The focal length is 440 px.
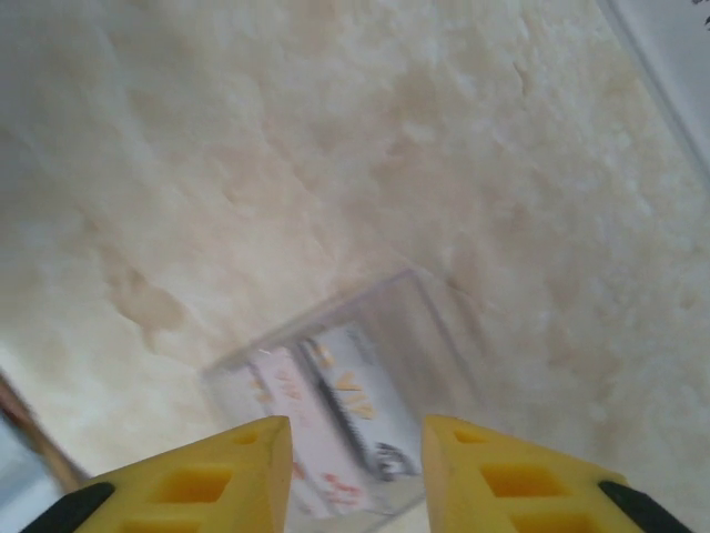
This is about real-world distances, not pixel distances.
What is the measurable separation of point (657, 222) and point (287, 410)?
0.331m

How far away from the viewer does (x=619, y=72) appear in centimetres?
36.2

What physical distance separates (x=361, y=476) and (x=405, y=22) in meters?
0.294

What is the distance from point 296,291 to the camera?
0.858ft

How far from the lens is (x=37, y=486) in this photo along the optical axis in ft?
0.669

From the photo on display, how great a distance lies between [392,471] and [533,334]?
0.148 meters

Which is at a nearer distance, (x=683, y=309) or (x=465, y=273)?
(x=465, y=273)

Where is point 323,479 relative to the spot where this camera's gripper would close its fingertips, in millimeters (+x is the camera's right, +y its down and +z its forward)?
(-16, 67, 120)

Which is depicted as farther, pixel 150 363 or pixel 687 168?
pixel 687 168

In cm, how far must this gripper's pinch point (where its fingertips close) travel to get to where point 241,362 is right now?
15.4

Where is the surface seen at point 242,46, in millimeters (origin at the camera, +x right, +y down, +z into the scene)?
(-70, -140, 270)

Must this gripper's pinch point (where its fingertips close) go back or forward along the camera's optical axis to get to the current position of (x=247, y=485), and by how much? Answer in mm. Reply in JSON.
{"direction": "back", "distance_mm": 29}

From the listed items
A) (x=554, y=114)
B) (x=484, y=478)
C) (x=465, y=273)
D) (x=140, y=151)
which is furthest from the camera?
(x=554, y=114)

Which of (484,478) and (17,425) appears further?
(17,425)

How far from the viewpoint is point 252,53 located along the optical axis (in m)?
0.272

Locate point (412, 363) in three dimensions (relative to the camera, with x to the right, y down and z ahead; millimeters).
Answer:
(36, 59, 277)

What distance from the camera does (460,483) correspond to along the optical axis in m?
0.064

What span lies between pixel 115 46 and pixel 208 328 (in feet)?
0.560

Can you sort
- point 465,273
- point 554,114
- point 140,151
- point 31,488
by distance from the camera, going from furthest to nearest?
point 554,114, point 465,273, point 140,151, point 31,488

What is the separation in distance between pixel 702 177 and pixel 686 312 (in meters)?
0.123

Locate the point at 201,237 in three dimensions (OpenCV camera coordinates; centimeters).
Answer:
(-8.8, -2.0, 24.9)

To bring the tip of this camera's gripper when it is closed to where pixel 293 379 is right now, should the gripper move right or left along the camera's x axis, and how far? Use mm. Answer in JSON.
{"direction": "left", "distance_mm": 31}

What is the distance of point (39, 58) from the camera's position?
23.6 centimetres

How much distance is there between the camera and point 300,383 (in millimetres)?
214

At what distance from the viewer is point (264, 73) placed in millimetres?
272

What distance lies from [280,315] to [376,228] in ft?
0.272

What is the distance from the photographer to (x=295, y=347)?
0.217m
